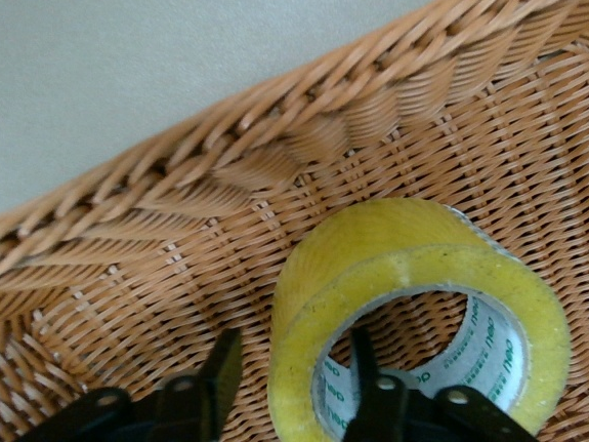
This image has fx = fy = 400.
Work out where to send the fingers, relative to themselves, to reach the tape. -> right: 1in, up: 2in, back: 1in
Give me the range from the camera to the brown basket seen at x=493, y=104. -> 6in
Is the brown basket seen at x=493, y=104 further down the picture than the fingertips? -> no
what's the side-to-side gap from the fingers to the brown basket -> right: 3in
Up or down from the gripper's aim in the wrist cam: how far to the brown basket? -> up: 4in
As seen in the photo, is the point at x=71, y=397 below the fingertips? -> yes
